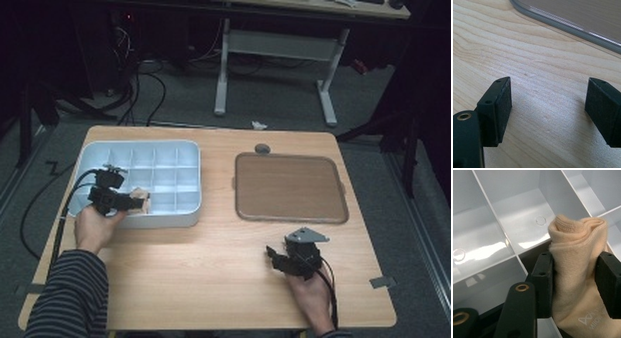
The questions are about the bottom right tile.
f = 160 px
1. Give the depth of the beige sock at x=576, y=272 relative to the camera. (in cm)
about 7.9 cm
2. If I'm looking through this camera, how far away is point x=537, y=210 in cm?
about 17.3 cm
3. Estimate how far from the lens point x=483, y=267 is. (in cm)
about 15.2 cm
